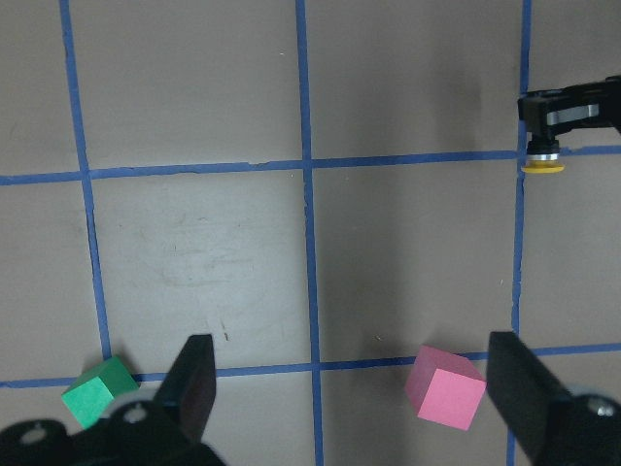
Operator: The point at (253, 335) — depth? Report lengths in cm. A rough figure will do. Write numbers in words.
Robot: Fifty-three centimetres
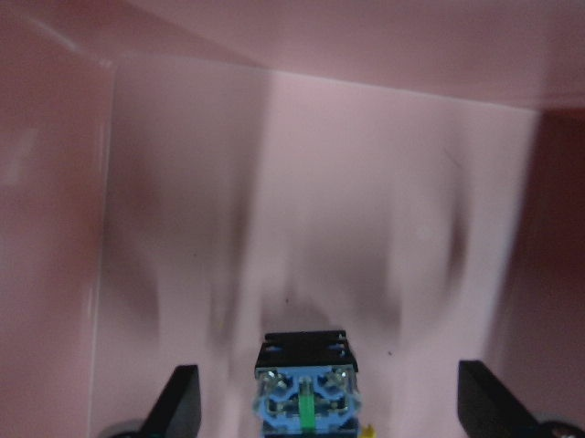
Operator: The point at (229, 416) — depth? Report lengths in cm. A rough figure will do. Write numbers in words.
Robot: Seventeen centimetres
